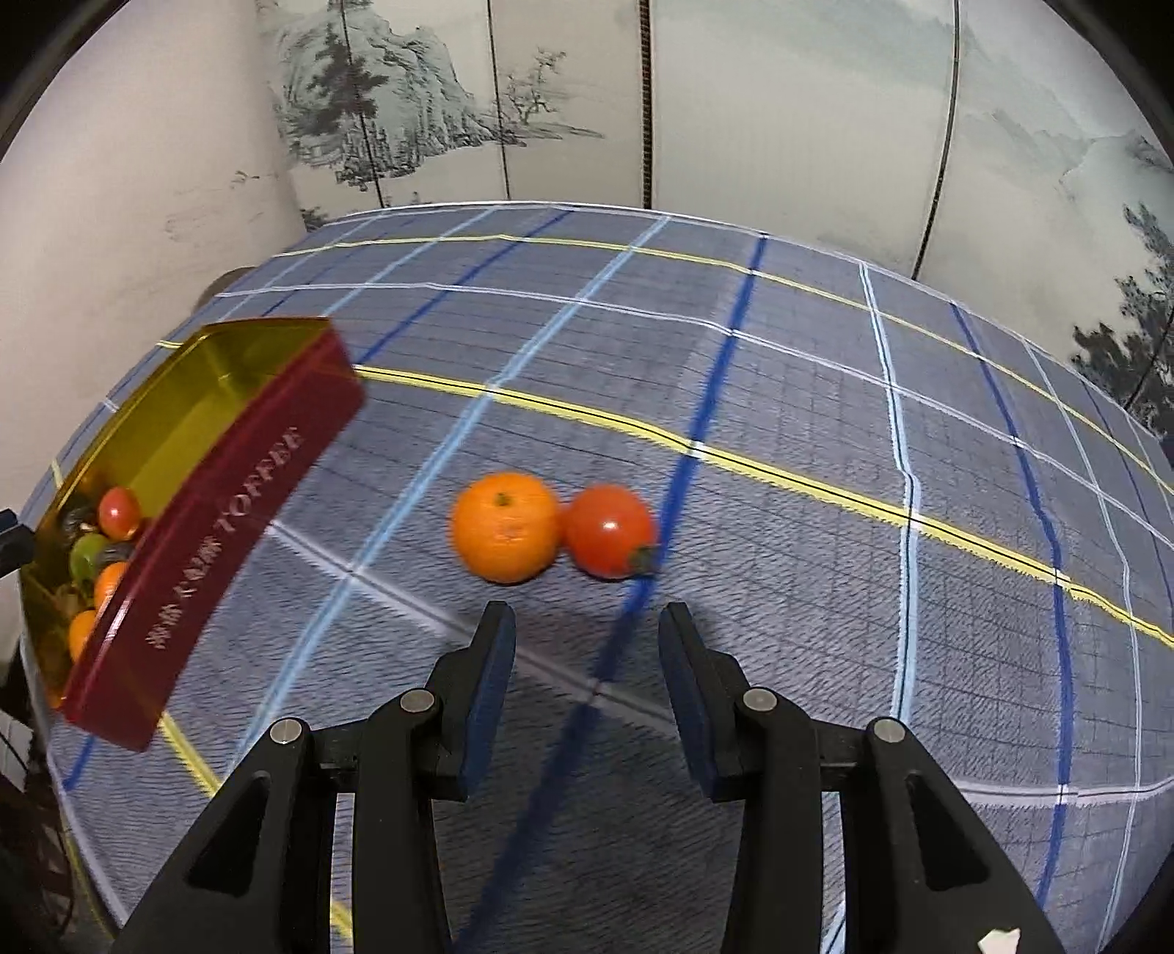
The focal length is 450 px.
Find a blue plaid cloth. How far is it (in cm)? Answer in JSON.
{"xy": [807, 410], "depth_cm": 20.3}
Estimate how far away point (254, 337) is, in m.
0.222
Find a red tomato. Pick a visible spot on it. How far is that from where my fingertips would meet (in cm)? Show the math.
Where the fingertips would meet: at (586, 623), depth: about 12.9 cm
Red tomato: at (608, 529), depth: about 13.7 cm
Ahead = object depth - fingertip depth = 13.7 - 12.9 = 0.8 cm
Right of the fingertips: about 0.7 cm
Down from the fingertips: about -2.7 cm
Straight-line distance = sqrt(ahead^2 + right^2 + down^2) = sqrt(0.8^2 + 0.7^2 + (-2.7)^2) = 2.9 cm
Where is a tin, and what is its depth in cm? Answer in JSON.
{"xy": [219, 529], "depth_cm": 14.5}
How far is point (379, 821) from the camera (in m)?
0.046
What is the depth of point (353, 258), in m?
0.392
